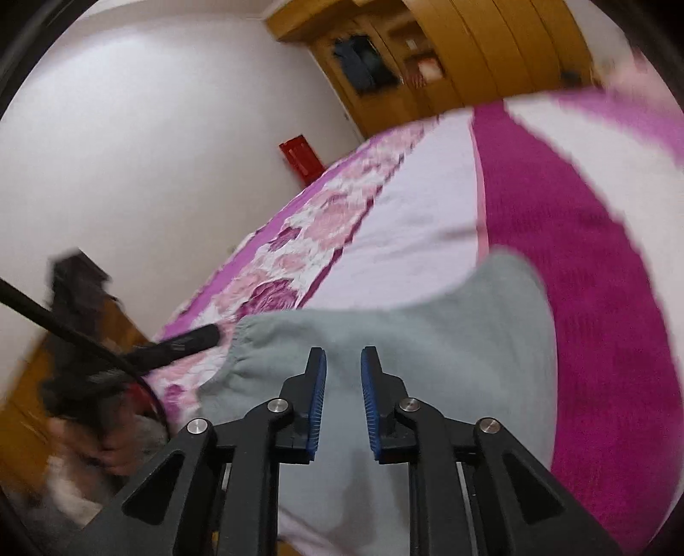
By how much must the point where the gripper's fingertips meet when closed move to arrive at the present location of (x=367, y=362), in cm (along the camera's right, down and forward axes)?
(1.0, -0.4, -2.0)

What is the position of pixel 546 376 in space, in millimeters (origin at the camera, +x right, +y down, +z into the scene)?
(130, 56, 122)

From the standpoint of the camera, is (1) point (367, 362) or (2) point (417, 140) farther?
(2) point (417, 140)

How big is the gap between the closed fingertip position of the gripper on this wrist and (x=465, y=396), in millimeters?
89

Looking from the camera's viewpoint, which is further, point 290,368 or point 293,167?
point 293,167

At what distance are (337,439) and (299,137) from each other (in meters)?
2.619

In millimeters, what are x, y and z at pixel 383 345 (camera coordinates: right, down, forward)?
(34, 48, 213)

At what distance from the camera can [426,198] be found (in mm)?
424

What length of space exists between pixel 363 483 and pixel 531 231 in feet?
0.971

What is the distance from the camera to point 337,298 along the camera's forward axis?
333 mm

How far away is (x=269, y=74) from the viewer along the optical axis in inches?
81.76

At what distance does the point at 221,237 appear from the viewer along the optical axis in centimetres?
171.5

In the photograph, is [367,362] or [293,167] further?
[293,167]

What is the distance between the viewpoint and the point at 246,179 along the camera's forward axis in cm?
188.7

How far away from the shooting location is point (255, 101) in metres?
1.954

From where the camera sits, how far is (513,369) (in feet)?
0.463

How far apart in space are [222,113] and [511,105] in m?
2.092

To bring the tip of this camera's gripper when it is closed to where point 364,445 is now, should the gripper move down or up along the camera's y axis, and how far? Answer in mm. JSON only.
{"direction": "down", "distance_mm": 71}

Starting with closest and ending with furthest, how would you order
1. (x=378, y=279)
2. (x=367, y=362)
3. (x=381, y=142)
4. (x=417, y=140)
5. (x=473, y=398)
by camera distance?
(x=367, y=362) → (x=473, y=398) → (x=378, y=279) → (x=417, y=140) → (x=381, y=142)

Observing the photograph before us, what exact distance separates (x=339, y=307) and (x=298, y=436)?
24.5 cm

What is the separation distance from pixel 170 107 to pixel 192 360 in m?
2.056

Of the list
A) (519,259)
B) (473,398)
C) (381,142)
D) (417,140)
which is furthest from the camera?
(381,142)

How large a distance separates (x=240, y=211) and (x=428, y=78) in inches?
95.22

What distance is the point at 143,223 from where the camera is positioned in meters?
1.267

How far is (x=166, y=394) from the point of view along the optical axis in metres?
0.342

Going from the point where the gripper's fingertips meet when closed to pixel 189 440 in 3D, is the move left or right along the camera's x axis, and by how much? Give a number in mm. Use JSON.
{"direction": "left", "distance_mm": 46}

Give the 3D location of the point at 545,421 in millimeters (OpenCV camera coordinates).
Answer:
(118, 78, 104)
